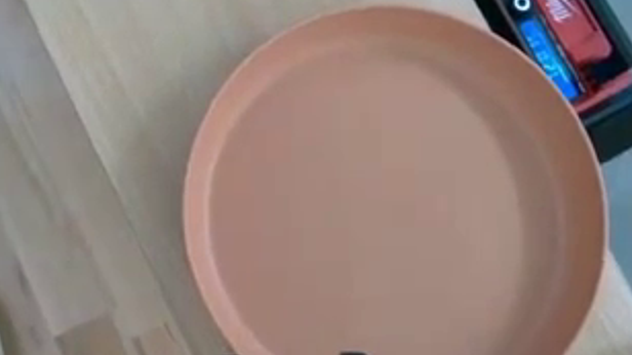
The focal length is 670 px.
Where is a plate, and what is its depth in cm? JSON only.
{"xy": [397, 193], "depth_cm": 30.7}
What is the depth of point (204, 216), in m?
0.286
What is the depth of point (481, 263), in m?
0.306
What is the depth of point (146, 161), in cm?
29.7
